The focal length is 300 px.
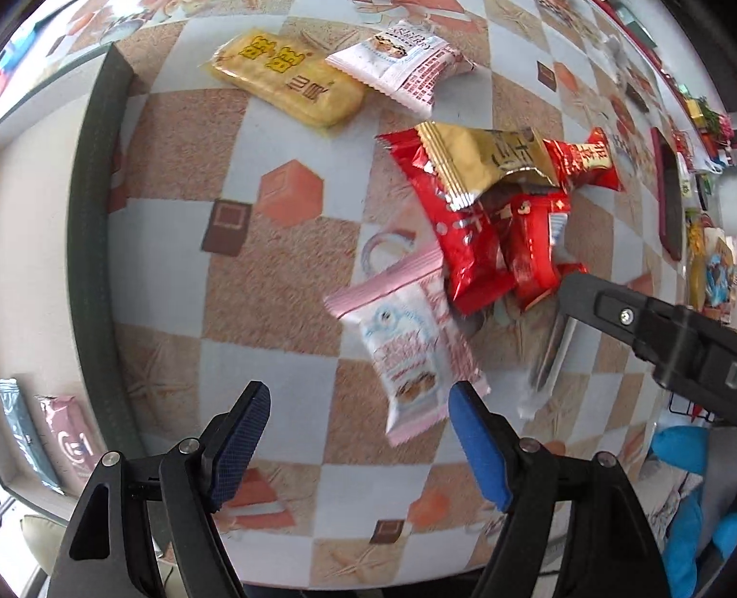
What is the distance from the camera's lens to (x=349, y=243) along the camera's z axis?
0.141 meters

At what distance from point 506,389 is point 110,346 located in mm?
241

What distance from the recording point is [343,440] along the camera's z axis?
15.1cm

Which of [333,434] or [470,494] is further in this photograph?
[470,494]

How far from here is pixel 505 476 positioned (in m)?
0.060

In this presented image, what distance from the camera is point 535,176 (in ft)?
0.452

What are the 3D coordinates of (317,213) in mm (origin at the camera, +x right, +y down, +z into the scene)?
(-24, -41, 136)

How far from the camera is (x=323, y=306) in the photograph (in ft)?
0.463

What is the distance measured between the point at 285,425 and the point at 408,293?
0.309ft

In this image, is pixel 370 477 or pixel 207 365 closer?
pixel 207 365

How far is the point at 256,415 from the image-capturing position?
0.090 m

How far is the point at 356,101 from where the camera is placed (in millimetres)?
122

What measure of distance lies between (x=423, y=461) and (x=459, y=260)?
0.405ft

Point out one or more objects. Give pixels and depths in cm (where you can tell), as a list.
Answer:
- grey-rimmed shallow tray [90, 231]
- pink-and-white biscuit packet [409, 351]: 14.0 cm
- pink wrapper [70, 438]
- gold foil wrapper [481, 154]: 12.0 cm

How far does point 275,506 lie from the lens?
14.6cm

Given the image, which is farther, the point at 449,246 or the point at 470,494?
the point at 470,494

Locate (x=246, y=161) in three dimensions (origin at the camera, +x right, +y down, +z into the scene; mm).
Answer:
(-59, -68, 126)

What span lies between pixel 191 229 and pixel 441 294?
0.420ft
